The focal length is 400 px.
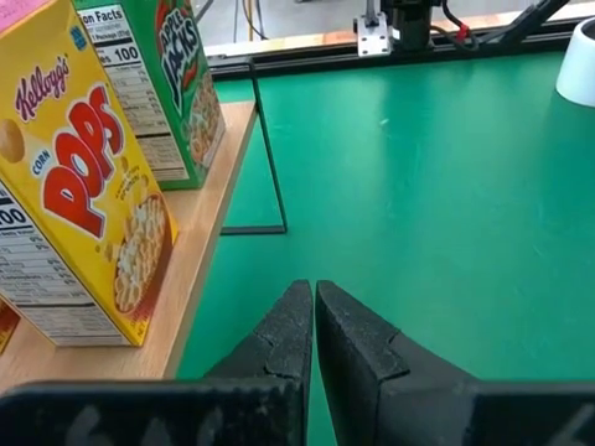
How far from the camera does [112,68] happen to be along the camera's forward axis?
186mm

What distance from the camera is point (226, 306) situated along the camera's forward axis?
1.167 ft

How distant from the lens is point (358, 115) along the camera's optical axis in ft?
1.811

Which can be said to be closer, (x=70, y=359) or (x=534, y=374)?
(x=70, y=359)

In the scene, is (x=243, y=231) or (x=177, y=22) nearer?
(x=177, y=22)

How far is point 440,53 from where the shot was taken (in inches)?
24.72

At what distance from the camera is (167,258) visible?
0.195 metres

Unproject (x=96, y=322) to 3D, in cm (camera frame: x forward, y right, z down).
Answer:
(15.3, -7.9, 3.9)

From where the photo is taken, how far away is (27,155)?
11.0 centimetres

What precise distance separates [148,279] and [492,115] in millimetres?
484

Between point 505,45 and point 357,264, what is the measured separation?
0.460m

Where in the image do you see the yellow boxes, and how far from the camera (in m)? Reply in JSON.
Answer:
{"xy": [62, 186], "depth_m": 0.123}

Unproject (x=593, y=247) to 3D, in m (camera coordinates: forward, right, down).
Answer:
(0.354, 0.252, 0.021)

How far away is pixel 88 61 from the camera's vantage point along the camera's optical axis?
0.137 metres

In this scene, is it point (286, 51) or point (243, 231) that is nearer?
point (243, 231)

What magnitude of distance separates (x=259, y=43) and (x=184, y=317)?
0.705 metres

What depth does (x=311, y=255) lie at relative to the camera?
38.6 cm

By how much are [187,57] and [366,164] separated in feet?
0.952
